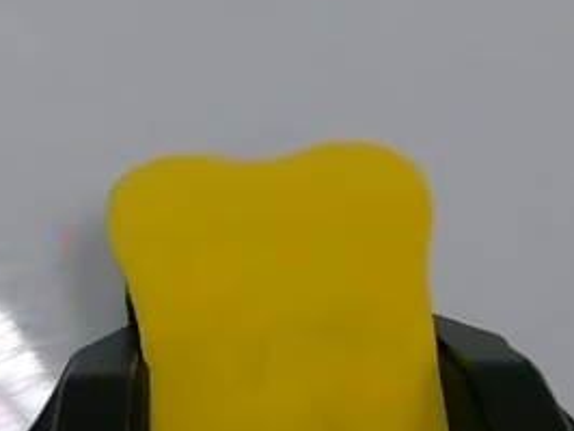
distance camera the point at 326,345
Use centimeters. The camera is 8.7 cm from the point at 326,345.
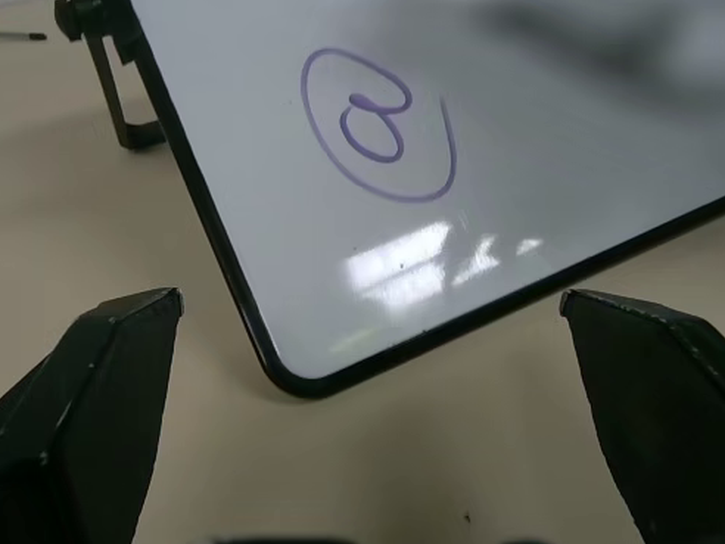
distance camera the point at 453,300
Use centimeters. The camera is 16.1 cm from the point at 453,300.
